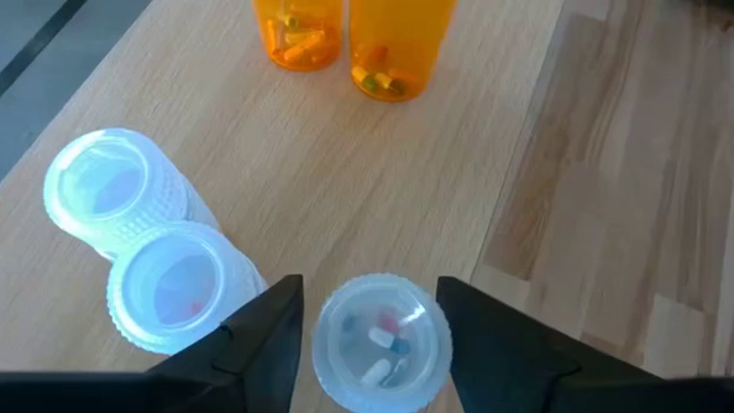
- Looking at the image, how far left or right of the fingertips is the white cap @ (183, 278)?
- Left 4.8 cm
- Is the orange bottle @ (298, 22) leftward or rightward of the gripper?
- Left
- Would the orange bottle @ (298, 22) remain out ahead of the end effector after it moves 4.8 cm forward? Answer yes or no.
- Yes
